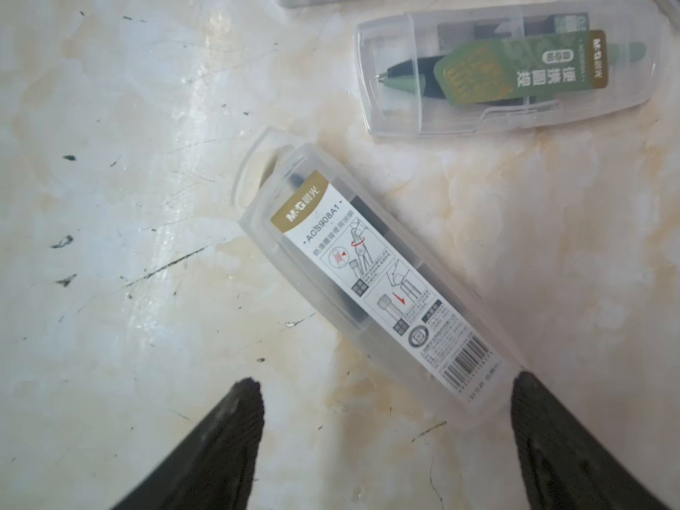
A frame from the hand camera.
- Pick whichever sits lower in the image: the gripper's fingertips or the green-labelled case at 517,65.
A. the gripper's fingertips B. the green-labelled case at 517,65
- A. the gripper's fingertips
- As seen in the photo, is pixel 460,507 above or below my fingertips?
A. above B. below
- B. below
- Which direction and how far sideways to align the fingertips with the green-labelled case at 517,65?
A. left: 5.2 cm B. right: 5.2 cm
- B. right: 5.2 cm
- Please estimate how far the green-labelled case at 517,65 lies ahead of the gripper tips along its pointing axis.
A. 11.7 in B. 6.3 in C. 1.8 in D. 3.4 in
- D. 3.4 in
